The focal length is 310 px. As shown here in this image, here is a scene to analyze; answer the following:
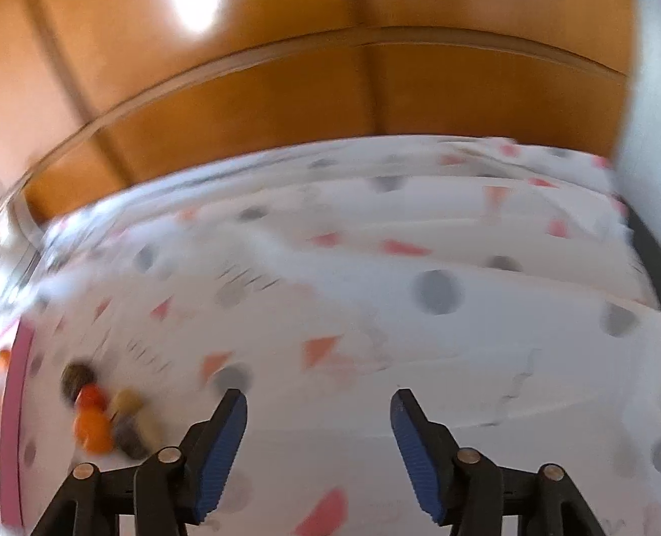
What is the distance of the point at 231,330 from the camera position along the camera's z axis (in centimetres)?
24.4

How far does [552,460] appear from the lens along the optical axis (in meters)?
0.132

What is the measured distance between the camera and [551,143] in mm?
327

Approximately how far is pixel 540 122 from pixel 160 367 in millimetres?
520

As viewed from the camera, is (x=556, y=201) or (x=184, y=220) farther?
(x=184, y=220)

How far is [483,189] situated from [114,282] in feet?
1.383

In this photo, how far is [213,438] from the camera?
0.250ft

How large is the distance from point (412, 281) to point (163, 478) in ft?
0.617

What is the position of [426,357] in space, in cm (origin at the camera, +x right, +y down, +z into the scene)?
(6.6, 6.0, 19.9)

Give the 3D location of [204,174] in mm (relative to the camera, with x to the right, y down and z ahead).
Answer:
(-169, -133, 389)

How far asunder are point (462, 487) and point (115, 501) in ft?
0.303

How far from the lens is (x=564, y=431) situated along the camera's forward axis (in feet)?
0.463

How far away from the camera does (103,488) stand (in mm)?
50

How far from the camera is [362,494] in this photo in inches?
5.80

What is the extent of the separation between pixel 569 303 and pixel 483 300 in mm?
62

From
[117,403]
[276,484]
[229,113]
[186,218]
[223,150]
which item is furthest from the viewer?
[223,150]

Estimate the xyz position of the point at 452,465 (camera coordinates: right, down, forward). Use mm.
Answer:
(33, 51, 65)

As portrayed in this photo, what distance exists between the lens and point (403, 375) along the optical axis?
193mm

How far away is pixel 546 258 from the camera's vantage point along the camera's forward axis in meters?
0.233

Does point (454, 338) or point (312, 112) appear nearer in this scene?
point (454, 338)

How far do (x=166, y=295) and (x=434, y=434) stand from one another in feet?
0.944

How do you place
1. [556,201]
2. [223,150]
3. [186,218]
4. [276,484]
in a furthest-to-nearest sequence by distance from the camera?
[223,150], [186,218], [556,201], [276,484]

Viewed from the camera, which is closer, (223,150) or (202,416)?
(202,416)
